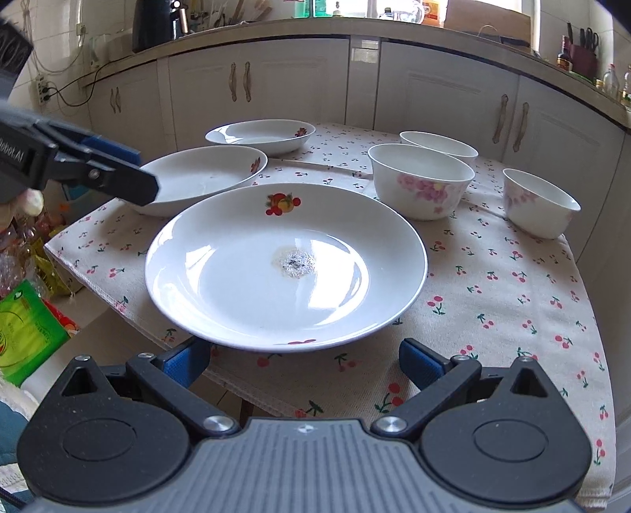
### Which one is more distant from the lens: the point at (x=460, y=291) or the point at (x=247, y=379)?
The point at (x=460, y=291) is the farther one.

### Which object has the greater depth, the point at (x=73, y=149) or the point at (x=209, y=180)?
The point at (x=209, y=180) is further.

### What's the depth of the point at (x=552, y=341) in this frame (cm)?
Roughly 15.0cm.

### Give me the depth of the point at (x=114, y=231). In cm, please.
Approximately 26.0cm.

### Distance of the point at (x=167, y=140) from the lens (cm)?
111.5cm or so.

